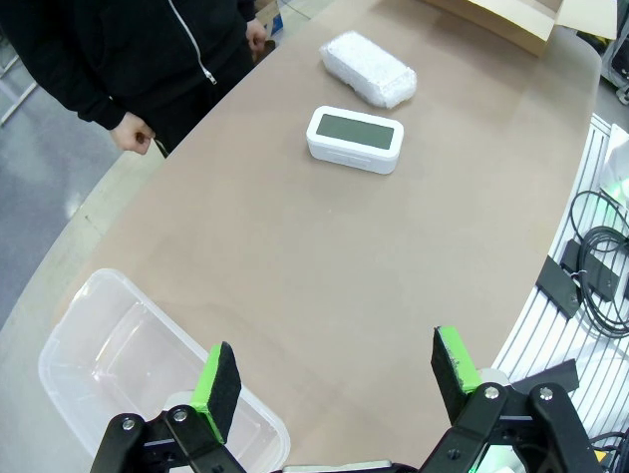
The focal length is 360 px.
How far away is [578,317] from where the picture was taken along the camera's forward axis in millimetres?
554

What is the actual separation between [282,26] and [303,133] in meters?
1.785

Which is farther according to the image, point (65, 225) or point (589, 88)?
point (65, 225)

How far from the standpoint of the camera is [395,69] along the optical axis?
1.734 feet

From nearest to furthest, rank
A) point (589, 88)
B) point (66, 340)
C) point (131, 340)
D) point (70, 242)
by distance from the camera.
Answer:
point (66, 340)
point (131, 340)
point (589, 88)
point (70, 242)

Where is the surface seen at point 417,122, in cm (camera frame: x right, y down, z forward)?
(16.7, -18.6, 55.2)

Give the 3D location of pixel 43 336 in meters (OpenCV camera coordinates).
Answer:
(-1.369, 0.500, 1.404)

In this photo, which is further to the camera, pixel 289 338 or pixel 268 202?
pixel 268 202

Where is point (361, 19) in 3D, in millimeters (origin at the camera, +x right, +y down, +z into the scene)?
(97, -449, 650)

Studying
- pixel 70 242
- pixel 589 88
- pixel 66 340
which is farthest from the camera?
pixel 70 242

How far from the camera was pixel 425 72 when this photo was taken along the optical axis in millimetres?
588

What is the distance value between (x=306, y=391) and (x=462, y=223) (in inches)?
12.52

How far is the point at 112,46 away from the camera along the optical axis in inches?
19.58

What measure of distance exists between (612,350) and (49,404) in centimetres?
214.0

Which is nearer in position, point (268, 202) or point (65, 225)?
point (268, 202)

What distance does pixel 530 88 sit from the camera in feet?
1.846

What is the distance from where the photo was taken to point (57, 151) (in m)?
1.770

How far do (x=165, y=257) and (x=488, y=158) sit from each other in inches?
20.75

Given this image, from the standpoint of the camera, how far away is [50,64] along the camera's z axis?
45.2 cm

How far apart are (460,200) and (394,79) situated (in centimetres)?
21.4

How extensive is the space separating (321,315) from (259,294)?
0.089 m

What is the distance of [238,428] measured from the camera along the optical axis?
0.427 m

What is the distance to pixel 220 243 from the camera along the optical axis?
1.683ft
